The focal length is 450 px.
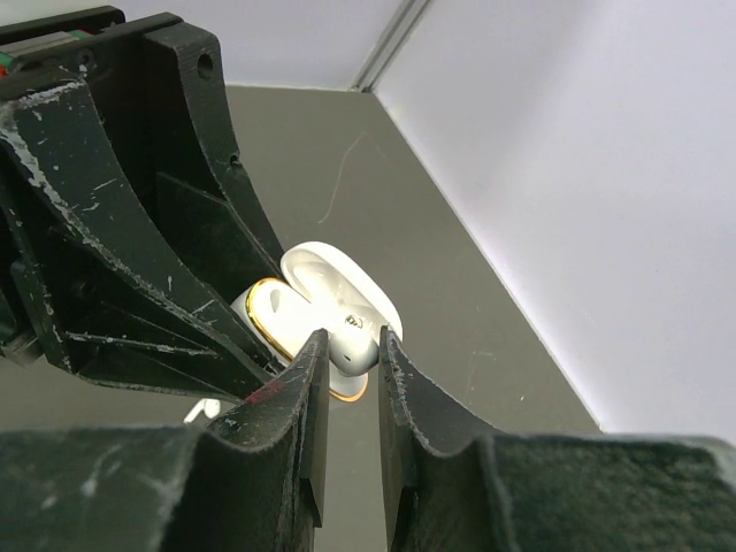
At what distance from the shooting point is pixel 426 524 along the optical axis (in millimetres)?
61

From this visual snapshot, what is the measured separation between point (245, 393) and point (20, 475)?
4.98 inches

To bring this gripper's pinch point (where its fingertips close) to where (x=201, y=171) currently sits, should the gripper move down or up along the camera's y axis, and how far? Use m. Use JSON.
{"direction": "up", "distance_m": 0.055}

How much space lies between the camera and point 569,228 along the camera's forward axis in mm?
662

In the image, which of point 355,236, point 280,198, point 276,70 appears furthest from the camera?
point 276,70

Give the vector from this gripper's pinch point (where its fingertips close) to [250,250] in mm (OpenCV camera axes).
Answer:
(-38, -31, 9)

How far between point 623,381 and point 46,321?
0.718m

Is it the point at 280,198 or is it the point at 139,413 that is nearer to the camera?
the point at 139,413

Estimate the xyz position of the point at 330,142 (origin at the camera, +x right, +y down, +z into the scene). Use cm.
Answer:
(-5.5, -20.6, 67.2)

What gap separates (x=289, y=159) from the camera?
0.601 m

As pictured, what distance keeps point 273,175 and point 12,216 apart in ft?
1.571

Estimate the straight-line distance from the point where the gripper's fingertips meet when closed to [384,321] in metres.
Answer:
0.015

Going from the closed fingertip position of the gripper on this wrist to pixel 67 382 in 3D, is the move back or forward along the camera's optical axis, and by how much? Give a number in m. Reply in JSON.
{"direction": "forward", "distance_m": 0.190}

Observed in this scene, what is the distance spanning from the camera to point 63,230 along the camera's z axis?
0.387 ft

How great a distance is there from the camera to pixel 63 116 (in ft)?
0.319

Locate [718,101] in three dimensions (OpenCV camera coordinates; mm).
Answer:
(404, -205, 513)

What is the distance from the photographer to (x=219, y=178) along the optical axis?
14.6 cm

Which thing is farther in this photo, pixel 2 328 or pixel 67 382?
pixel 67 382

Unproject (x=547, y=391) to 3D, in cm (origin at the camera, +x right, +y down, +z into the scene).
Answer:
(26.0, 16.1, 64.6)

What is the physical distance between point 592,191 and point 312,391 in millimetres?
643

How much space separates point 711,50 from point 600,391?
46.7 centimetres

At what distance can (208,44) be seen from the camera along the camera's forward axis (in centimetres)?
13.5

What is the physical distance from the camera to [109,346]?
15.2cm

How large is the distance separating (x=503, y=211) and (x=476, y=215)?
0.049 metres

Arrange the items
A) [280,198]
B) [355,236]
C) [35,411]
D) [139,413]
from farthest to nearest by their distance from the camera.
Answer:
[355,236], [280,198], [139,413], [35,411]

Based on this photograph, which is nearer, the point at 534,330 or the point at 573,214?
the point at 573,214

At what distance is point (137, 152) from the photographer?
14.1 cm
